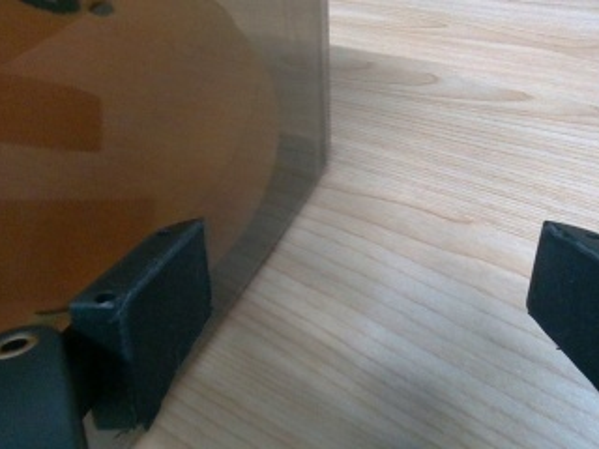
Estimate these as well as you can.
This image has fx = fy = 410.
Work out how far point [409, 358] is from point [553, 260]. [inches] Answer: 2.4 in
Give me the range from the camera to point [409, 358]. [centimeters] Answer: 13.1 cm
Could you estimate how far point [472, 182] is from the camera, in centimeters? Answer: 17.4 cm
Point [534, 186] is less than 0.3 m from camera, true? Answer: yes
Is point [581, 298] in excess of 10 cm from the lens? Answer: no
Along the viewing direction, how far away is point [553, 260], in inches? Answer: 3.3 in
